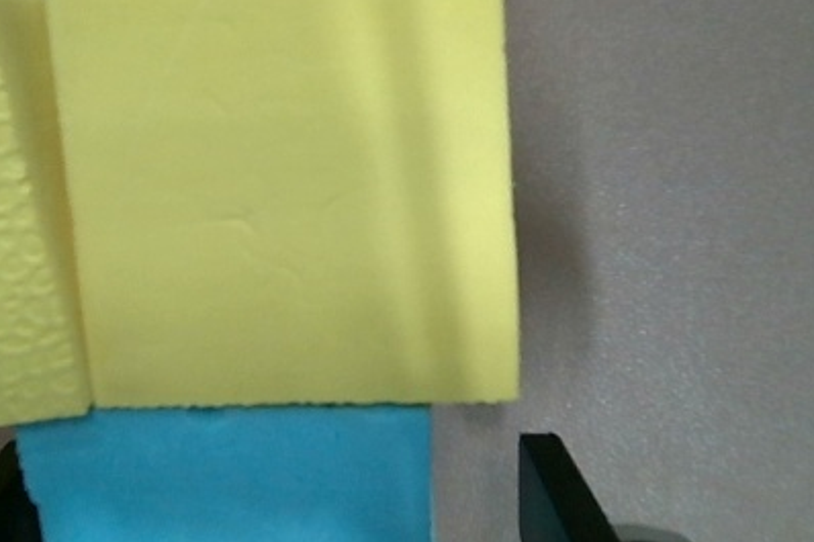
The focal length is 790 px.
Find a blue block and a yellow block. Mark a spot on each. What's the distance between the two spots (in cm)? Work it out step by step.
Blue block: at (238, 524), depth: about 11.1 cm
Yellow block: at (283, 105), depth: about 10.0 cm
Gap in the image plane: about 5.9 cm
Depth gap = 11.1 - 10.0 = 1.1 cm
Total distance = sqrt(gap in the image plane^2 + depth gap^2) = sqrt(5.9^2 + 1.1^2) = 6.0 cm
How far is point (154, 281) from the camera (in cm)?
10.5
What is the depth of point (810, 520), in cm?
16.8
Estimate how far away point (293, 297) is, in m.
0.104
